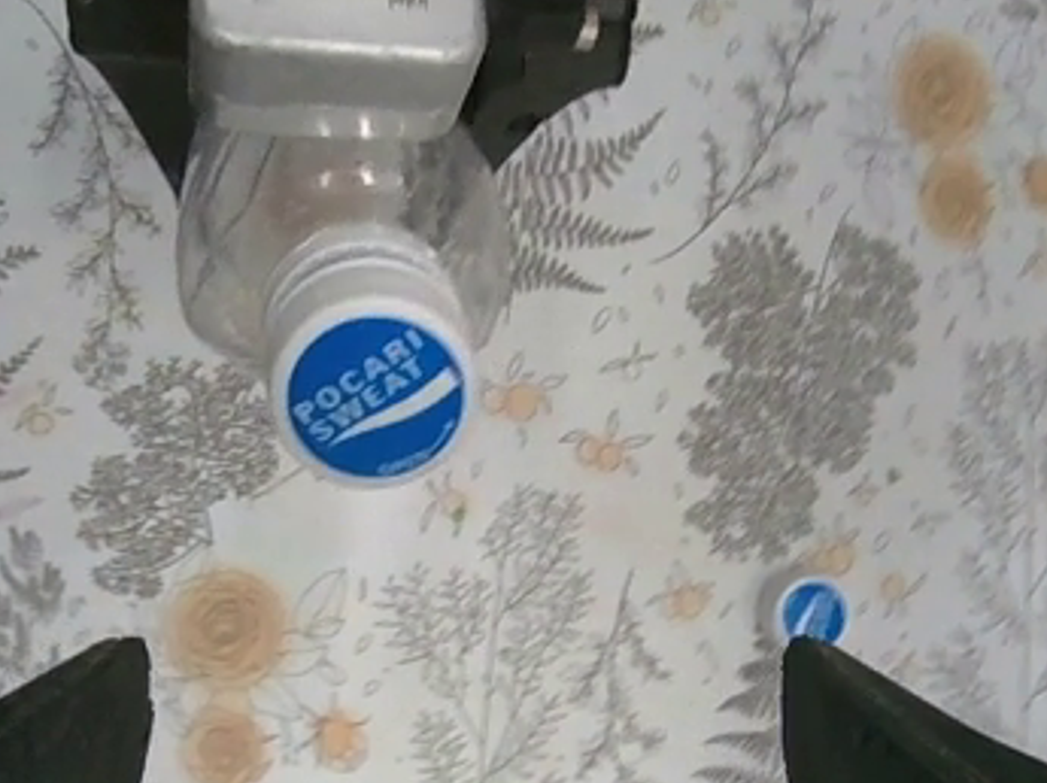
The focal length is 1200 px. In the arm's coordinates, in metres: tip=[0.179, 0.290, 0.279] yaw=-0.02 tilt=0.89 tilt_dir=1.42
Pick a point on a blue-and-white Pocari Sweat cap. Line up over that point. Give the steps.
Blue-and-white Pocari Sweat cap: at (374, 396)
Spot straight below the gripper: (348, 575)
Gap right in the image ≈ -0.010 m (measured in the arm's xy plane; from this camera angle, the point appears right of the landing spot)
Gap up in the image ≈ 0.035 m
Image right, in the arm's axes = (cos(yaw), sin(yaw)) = (cos(-0.02), sin(-0.02)) = (1.000, -0.020)
Image up, in the arm's axes = (-sin(yaw), cos(yaw)) = (0.020, 1.000)
Move = gap right * image right + gap up * image up = -0.010 * (1.000, -0.020) + 0.035 * (0.020, 1.000) = (-0.009, 0.035) m
New position = tip + move = (0.179, 0.290) + (-0.009, 0.035) = (0.170, 0.325) m
Distance to move = sqrt((-0.009)^2 + 0.035^2) = 0.036 m
Already lined up (within 0.02 m)? 0.036 >= 0.02, so no
